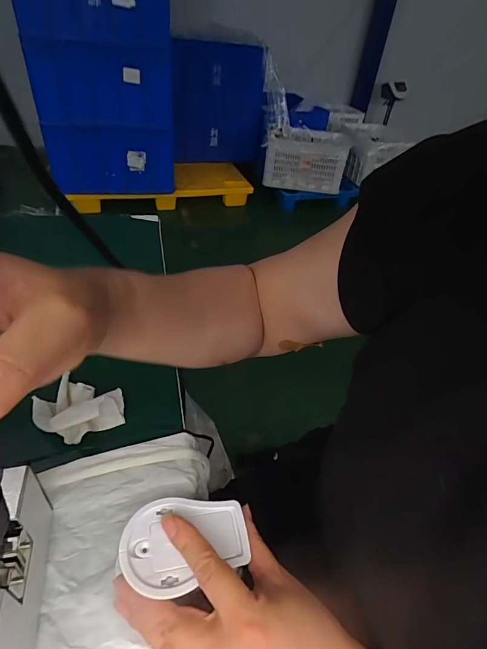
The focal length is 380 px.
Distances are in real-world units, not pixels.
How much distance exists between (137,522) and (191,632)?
76mm

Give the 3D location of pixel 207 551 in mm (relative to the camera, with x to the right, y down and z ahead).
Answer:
(-24, 151, 250)

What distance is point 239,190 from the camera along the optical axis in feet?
7.674

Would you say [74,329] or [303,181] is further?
[303,181]

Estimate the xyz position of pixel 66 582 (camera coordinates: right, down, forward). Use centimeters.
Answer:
(-13.2, 19.4, 28.1)

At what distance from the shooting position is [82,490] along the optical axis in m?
0.334

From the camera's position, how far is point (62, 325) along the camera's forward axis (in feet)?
0.508

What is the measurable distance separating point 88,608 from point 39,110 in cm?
194.4

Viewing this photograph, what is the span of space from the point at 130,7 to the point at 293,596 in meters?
2.262

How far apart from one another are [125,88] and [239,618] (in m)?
2.179

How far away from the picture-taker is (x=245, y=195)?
2.357m

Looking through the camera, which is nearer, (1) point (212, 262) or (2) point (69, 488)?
(2) point (69, 488)

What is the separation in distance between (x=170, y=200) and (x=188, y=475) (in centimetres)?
204.6

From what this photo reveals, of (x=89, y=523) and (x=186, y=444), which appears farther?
(x=186, y=444)

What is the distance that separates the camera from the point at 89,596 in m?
0.275

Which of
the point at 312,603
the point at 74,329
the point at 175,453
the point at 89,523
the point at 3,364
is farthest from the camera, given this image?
the point at 175,453

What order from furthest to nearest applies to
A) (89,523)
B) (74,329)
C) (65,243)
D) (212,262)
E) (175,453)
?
(212,262) → (65,243) → (175,453) → (89,523) → (74,329)

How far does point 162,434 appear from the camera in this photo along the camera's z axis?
38.2cm

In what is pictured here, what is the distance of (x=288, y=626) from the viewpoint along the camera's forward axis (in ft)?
0.753

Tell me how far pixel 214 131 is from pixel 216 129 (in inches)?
0.77

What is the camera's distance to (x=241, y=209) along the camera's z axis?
2.333 meters

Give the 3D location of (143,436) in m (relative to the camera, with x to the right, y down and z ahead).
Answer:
(-0.101, 0.113, 0.378)

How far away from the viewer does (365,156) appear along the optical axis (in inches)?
93.13
